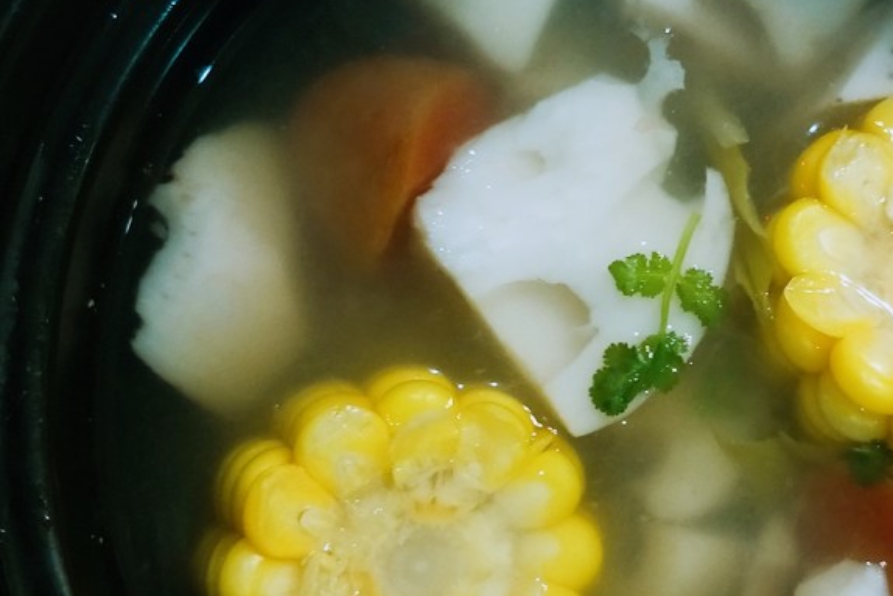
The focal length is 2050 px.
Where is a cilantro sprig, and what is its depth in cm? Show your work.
Position in the image: (663, 341)
Edges: (615, 416), (699, 217)
Size in the image = √((699 − 615)² + (416 − 217)²) = 216 px
Physical size ≈ 2.6 cm
Distance from the camera = focal length × physical size / size in the image = 2050 × 2.6 / 216 = 24.7 cm
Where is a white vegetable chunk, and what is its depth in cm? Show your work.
Position in the image: (571, 231)
Edges: (528, 377), (615, 78)
Size in the image = √((615 − 528)² + (377 − 78)²) = 311 px
Physical size ≈ 3.8 cm
Distance from the camera = focal length × physical size / size in the image = 2050 × 3.8 / 311 = 25.0 cm
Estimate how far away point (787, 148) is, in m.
0.259
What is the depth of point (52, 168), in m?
0.232
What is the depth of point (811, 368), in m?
0.247
